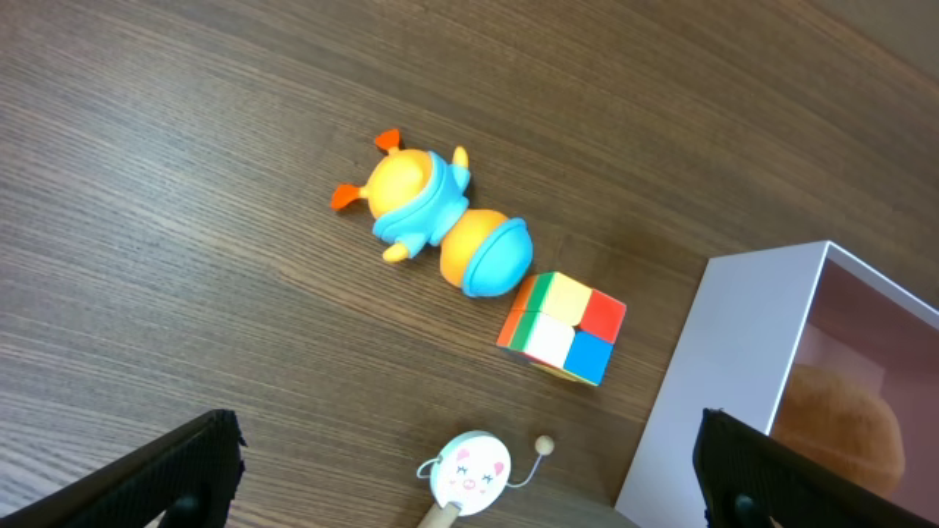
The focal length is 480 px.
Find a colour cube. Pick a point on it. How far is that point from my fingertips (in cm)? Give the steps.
Where the fingertips would meet: at (465, 433), depth ≈ 9.5 cm
Colour cube: at (565, 317), depth ≈ 26.5 cm
Forward = object depth − fingertip depth = 26.5 − 9.5 = 17.0 cm
Right of the fingertips ≈ 5.4 cm
Down from the fingertips ≈ -0.4 cm
Straight-line distance = √(forward² + right² + down²) = √(17.0² + 5.4² + (-0.4)²) = 17.8 cm
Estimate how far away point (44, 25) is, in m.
0.26
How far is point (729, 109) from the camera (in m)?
0.38
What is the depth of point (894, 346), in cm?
34.2
